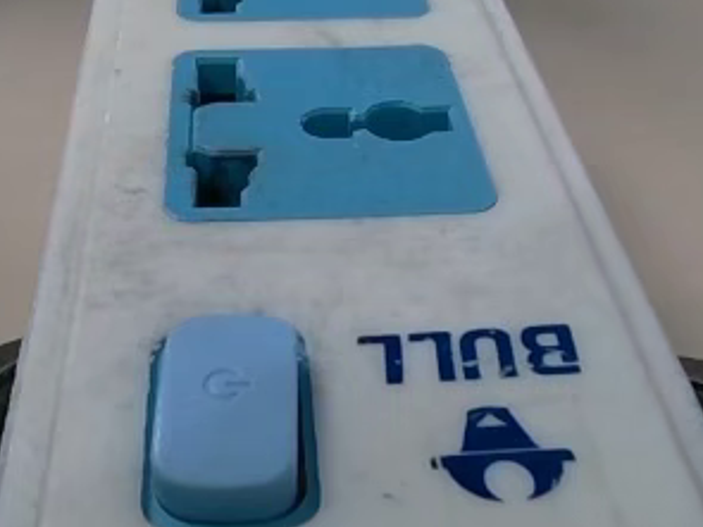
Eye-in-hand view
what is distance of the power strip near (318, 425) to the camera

It's roughly 6.8 cm from the lens.

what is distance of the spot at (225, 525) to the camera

It's roughly 6.3 cm from the lens.

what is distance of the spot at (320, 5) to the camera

It's roughly 11.5 cm from the lens.

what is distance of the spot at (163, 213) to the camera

It's roughly 8.4 cm from the lens.

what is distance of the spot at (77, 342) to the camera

It's roughly 7.2 cm from the lens.

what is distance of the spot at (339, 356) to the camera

It's roughly 7.2 cm from the lens.

